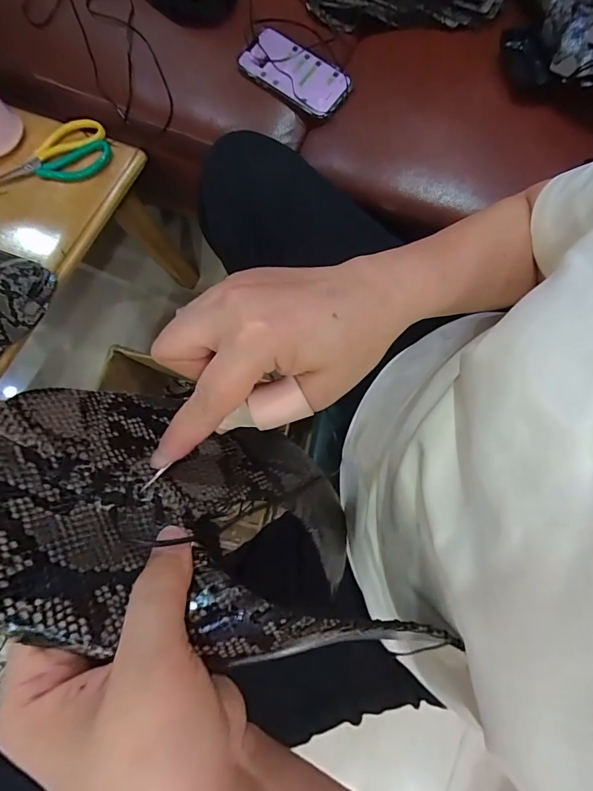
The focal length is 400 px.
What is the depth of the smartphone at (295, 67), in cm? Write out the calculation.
Edge pixels: (248, 46), (342, 103)
Actual size parallel to the image plane ≈ 15.4 cm
Apparent size = √((342 − 248)² + (103 − 46)²) = 110 px
Distance = focal length × actual size / apparent size = 400 × 15.4 / 110 = 56.0 cm
